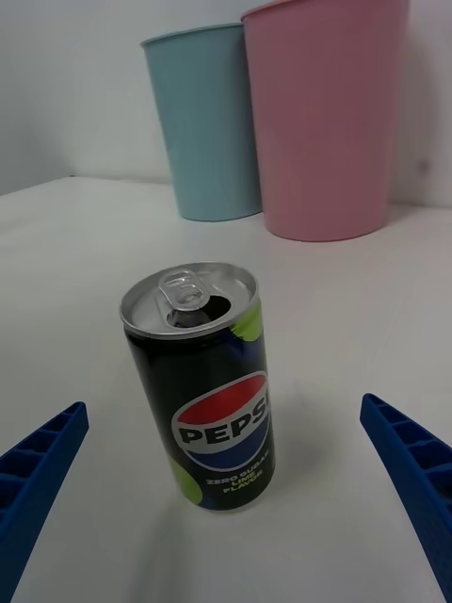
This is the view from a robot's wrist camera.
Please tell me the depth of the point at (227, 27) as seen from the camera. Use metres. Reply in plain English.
The camera is 0.400 meters from the point at (227, 27).
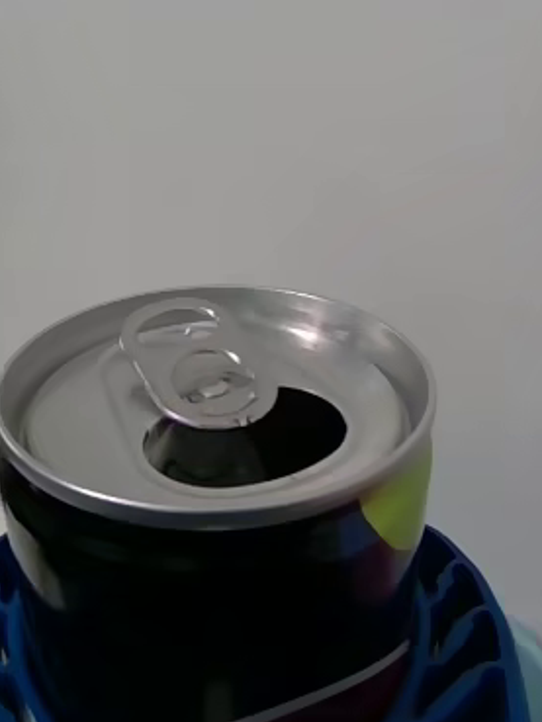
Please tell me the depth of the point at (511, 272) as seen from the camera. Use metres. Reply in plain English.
The camera is 0.230 meters from the point at (511, 272).
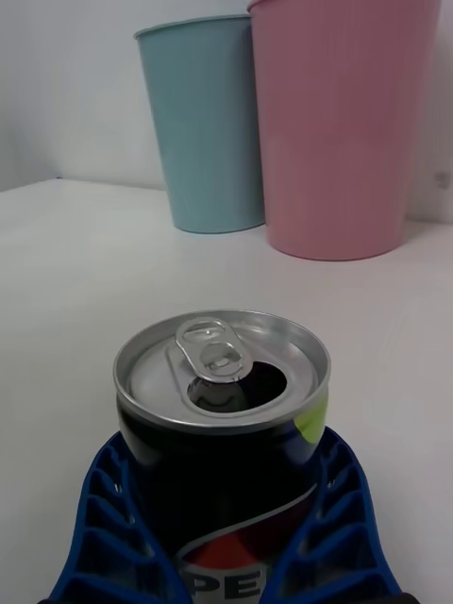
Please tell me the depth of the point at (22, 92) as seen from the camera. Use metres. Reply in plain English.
The camera is 0.872 meters from the point at (22, 92).
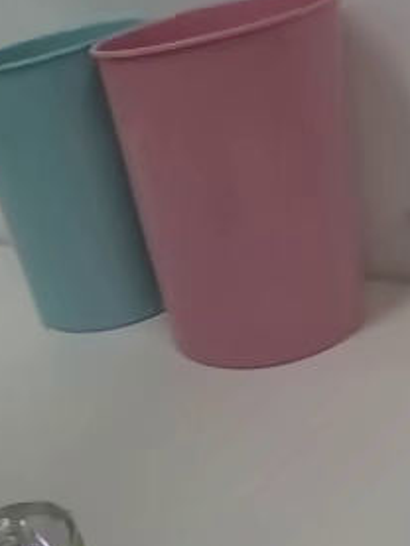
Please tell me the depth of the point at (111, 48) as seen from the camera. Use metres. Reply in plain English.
The camera is 0.564 meters from the point at (111, 48).
